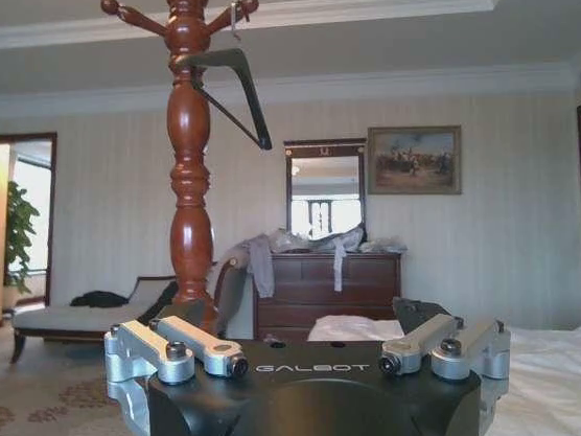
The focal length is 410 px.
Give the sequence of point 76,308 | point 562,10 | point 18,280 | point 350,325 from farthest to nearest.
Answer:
point 18,280 → point 76,308 → point 562,10 → point 350,325

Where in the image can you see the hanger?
(234, 87)

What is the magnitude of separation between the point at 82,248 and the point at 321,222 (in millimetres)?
2389

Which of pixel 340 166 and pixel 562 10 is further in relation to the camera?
pixel 340 166

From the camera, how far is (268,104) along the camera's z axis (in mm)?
3901

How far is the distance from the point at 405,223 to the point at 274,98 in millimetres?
1682

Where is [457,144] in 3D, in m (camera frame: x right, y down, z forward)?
(1.482, -0.653, 3.690)

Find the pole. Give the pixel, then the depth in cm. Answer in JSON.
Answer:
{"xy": [191, 155], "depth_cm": 75.8}

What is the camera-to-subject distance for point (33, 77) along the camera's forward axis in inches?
147.32

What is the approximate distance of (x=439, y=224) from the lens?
3669mm

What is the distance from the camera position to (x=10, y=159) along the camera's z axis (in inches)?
180.01

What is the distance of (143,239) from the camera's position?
3.963m

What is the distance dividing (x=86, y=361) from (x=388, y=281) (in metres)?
2.500

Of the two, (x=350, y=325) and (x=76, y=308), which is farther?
(x=76, y=308)

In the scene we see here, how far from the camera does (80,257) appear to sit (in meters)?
4.025

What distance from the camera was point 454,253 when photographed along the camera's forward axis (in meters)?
3.637

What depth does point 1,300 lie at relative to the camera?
4.646m

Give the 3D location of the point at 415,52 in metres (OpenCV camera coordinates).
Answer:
(1.021, -1.354, 3.368)

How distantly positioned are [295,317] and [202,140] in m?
2.682
